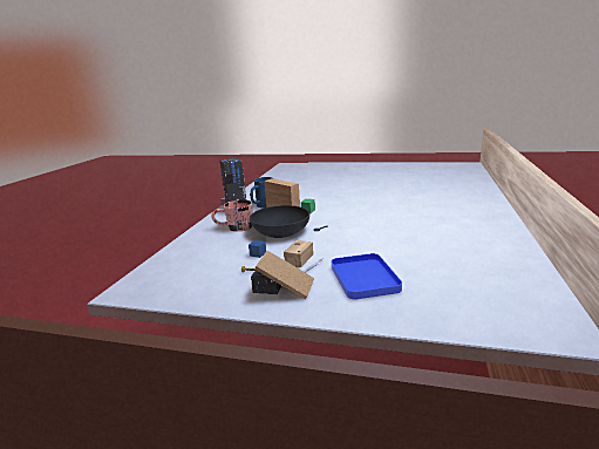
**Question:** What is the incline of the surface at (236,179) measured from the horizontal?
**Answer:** around 90 degrees

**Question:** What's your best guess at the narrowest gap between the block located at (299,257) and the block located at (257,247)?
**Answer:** around 75 mm

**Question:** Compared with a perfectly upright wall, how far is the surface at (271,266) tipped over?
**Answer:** around 59 degrees

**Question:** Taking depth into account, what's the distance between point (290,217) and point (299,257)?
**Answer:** around 295 mm

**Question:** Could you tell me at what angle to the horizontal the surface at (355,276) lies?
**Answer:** around 0 degrees

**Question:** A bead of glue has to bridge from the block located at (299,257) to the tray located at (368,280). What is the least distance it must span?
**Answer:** around 65 mm

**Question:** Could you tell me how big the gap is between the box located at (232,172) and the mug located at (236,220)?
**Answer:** around 85 mm

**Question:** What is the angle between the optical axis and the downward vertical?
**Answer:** around 69 degrees

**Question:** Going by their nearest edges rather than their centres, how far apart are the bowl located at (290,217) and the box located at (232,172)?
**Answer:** around 139 mm

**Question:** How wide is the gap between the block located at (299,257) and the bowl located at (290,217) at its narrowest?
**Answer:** around 71 mm

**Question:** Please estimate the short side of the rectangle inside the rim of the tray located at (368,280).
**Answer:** around 111 mm

